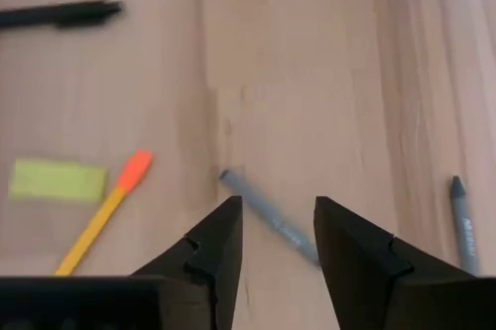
Operator: Quick one: in the hand's frame, is the grey crayon seen at (266, 216) up or down from the tool line, and how far? (in centimeters) Reply in plain English.
Robot: In the wrist view, the vertical jog that puts the tool tip in line with the grey crayon seen at (266, 216) is 4.5 centimeters down.
Operator: how much further does the gripper need to advance to be level with the grey crayon seen at (266, 216)
(in centimeters) Reply in plain English.
Robot: Only counting the approach direction, the grey crayon seen at (266, 216) is forward of the fingertip plane by 6.9 centimeters.
